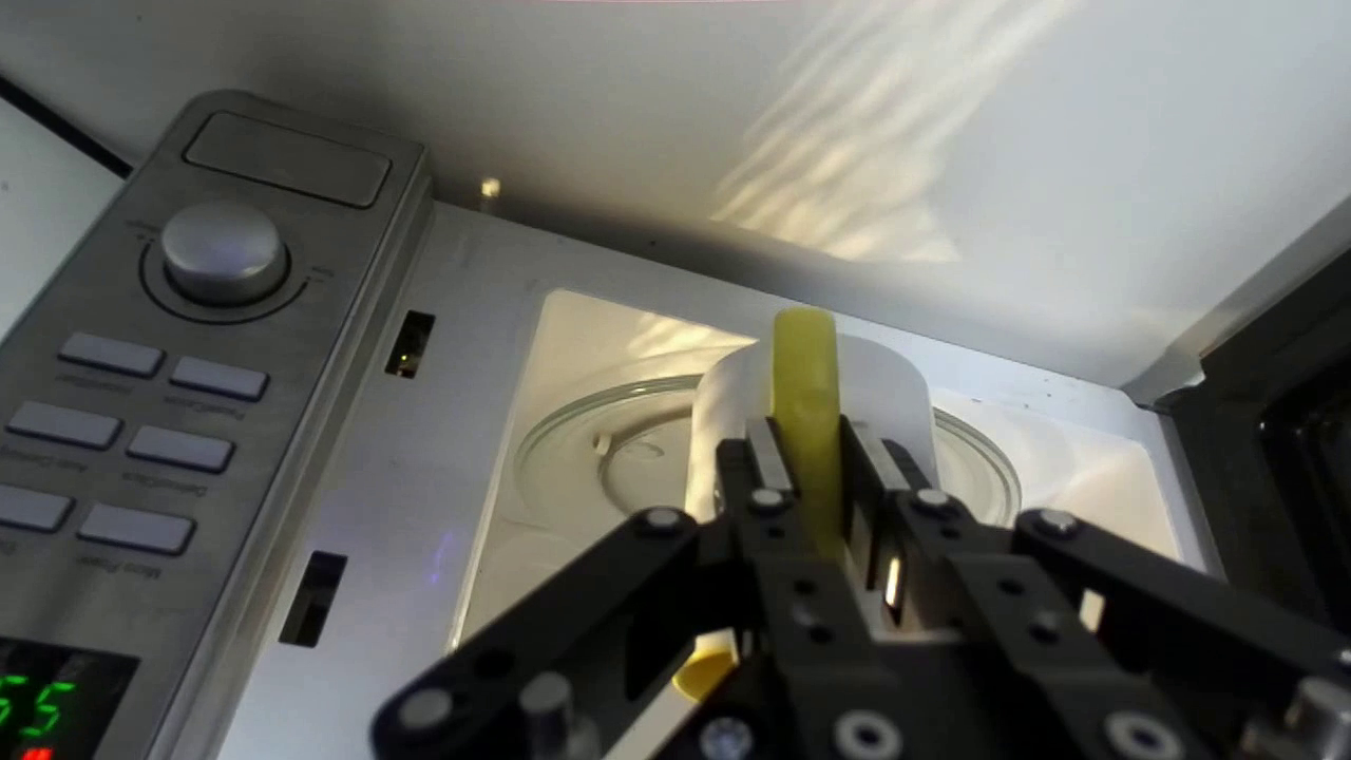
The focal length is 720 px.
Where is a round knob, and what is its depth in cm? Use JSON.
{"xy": [224, 253], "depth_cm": 20.5}
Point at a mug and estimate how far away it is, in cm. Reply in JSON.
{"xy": [888, 391], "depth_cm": 19.2}
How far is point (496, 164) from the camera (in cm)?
28.7
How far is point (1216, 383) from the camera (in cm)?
30.6
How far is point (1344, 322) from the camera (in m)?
0.256
